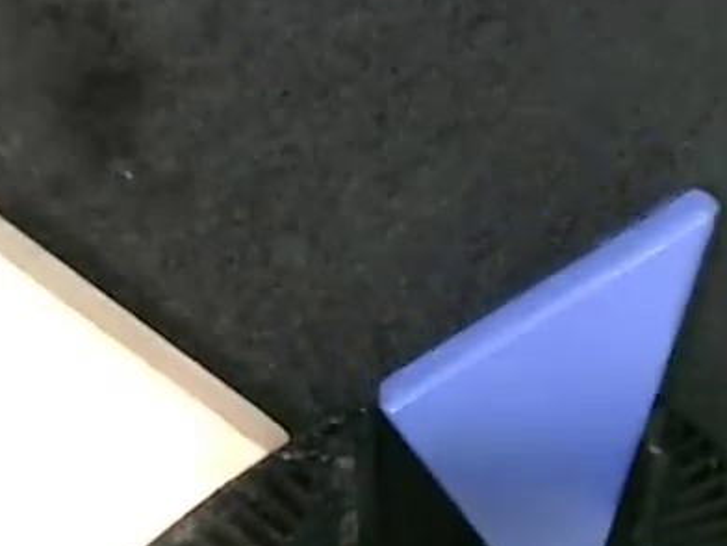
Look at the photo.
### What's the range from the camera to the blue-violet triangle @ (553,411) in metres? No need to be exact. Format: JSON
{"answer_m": 0.11}

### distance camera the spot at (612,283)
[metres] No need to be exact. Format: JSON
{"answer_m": 0.11}

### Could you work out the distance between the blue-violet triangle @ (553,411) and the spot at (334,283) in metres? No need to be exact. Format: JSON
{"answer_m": 0.03}

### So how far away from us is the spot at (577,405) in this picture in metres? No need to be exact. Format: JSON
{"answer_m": 0.11}

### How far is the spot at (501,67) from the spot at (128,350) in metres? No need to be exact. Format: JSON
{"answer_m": 0.06}

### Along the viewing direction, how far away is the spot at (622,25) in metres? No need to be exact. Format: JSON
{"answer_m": 0.10}

